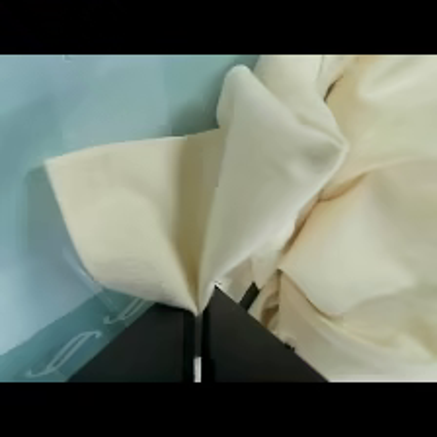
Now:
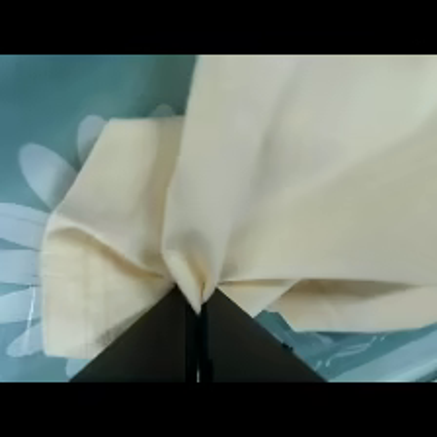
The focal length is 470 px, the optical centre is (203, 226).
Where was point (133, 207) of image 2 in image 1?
out of view
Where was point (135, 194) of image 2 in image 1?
out of view
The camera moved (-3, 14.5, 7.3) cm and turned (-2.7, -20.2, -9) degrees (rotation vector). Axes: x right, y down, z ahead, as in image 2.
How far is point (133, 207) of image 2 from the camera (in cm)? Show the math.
Match in image 1: out of view, so can't triangulate
Depth ≈ 13.9 cm
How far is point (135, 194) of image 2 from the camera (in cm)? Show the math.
Match in image 1: out of view, so can't triangulate
Depth ≈ 13.9 cm
